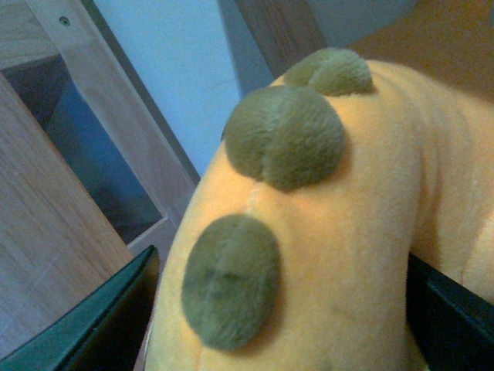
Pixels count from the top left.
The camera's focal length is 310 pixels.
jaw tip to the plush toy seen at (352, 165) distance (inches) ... 1.8
